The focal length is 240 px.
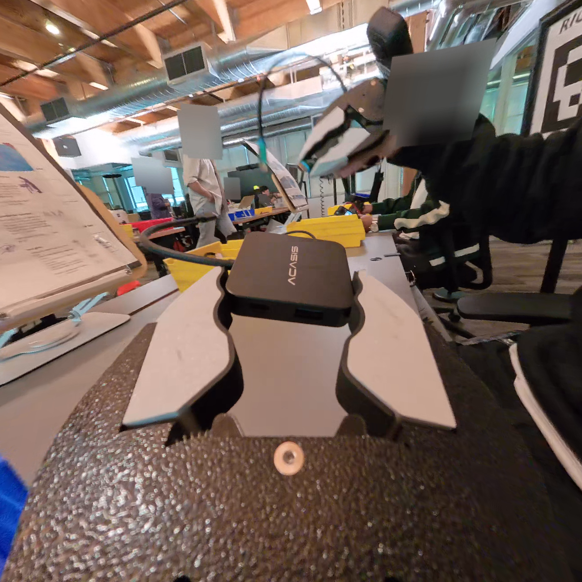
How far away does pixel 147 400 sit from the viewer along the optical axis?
0.063m

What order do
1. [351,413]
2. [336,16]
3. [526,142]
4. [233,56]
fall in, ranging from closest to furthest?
[351,413] < [526,142] < [336,16] < [233,56]

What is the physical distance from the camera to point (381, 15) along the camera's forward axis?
9.98 inches

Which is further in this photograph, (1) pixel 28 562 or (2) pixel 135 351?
(2) pixel 135 351

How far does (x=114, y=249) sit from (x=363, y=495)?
1.967 feet

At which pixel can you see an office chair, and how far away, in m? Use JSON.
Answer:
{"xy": [519, 305], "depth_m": 0.439}

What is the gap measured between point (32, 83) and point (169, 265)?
662.9 centimetres

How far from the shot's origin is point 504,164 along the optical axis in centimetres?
34.8

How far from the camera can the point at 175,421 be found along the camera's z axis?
0.196ft

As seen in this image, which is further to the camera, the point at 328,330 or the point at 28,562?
the point at 328,330

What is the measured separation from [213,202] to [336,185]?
2764 millimetres

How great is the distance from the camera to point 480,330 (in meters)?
1.548

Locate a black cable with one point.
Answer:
[163,250]

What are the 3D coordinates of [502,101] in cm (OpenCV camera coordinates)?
(332.4, -298.5, 384.4)

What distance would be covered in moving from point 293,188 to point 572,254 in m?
3.155

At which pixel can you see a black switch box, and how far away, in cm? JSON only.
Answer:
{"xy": [285, 252], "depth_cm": 13.0}

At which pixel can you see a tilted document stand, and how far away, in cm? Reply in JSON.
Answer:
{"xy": [47, 220], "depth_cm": 42.3}

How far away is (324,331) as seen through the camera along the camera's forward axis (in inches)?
15.00

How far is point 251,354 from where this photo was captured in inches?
13.66

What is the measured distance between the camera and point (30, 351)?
0.429 meters

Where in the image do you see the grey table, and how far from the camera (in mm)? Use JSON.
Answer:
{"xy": [283, 371], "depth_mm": 305}

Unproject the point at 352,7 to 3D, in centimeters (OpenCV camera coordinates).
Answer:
(68.5, -317.0, 272.7)
